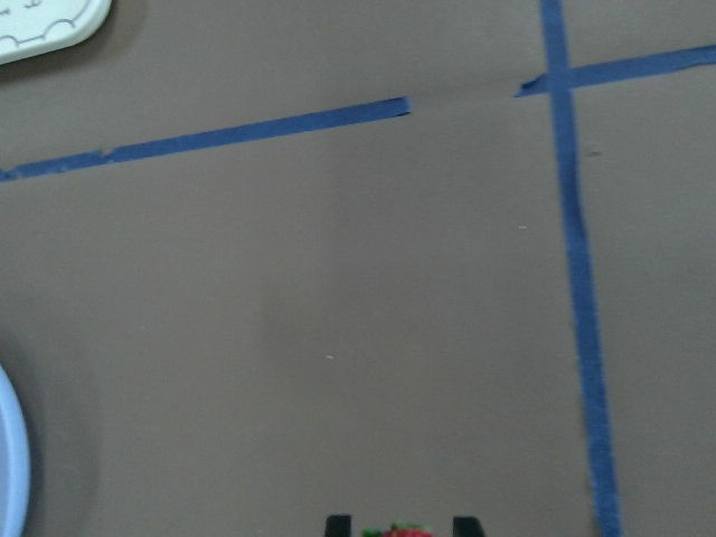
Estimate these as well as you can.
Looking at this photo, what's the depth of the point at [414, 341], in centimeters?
Roughly 24.7 centimeters from the viewpoint.
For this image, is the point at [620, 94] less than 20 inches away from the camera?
yes
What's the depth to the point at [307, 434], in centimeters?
I'd estimate 25.6 centimeters.
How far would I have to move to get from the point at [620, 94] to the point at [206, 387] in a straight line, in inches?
Approximately 9.8 inches.
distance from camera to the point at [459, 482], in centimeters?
Its depth is about 23.2 centimeters.
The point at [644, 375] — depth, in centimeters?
21.6 centimeters.
